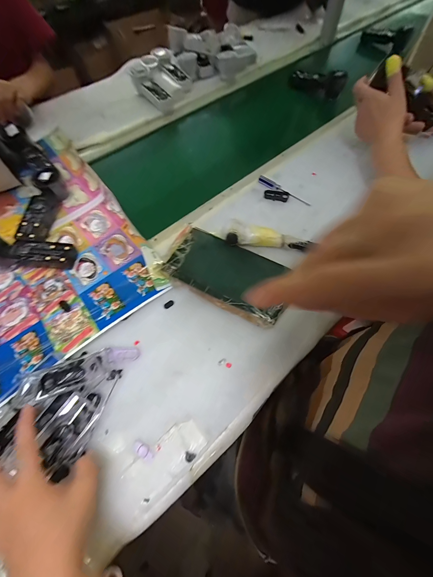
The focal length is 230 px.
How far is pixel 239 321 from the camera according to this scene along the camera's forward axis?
0.369 m

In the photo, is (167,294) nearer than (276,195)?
Yes

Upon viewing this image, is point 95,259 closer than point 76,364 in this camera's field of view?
No

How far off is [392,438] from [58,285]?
19.67 inches

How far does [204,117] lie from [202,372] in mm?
1094

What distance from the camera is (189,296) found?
391mm

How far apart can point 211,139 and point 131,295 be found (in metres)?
1.055

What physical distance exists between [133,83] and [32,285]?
665 mm

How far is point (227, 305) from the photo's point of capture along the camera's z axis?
1.213 feet

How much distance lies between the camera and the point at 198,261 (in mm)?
398

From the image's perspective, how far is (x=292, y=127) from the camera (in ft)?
2.995

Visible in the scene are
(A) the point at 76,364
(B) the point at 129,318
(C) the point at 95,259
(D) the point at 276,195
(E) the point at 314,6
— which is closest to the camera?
(A) the point at 76,364

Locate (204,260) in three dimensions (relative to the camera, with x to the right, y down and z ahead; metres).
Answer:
(-0.020, -0.049, 0.399)

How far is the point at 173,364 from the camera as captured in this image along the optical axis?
0.345m

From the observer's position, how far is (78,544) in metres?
0.212

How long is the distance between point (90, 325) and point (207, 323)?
0.598ft

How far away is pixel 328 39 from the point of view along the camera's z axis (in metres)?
0.841

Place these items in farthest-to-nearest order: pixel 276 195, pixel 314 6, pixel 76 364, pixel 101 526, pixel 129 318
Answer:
1. pixel 314 6
2. pixel 276 195
3. pixel 129 318
4. pixel 76 364
5. pixel 101 526

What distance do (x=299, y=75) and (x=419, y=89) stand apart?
1.289ft

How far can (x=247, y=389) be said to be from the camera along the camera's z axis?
12.91 inches

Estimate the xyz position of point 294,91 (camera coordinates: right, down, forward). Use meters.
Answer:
(0.253, -0.638, 0.757)

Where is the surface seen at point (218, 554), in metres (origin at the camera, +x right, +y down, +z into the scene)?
(0.008, 0.933, 0.819)

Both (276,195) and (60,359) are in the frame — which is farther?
(276,195)
